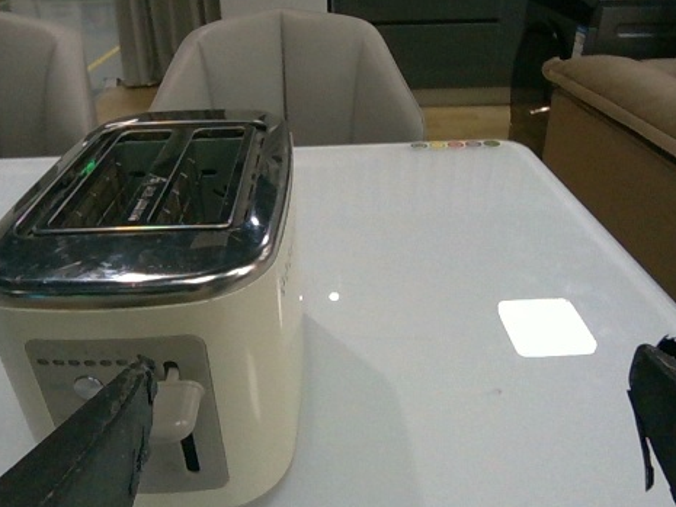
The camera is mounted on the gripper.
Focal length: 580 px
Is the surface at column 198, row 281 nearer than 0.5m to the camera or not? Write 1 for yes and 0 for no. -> 1
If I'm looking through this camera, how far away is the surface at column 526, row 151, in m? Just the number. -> 0.85
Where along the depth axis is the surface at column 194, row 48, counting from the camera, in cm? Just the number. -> 99
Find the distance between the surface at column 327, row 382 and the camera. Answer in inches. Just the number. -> 18
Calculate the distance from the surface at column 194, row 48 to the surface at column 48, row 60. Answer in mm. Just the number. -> 256
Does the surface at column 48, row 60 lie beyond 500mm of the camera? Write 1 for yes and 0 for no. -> 1
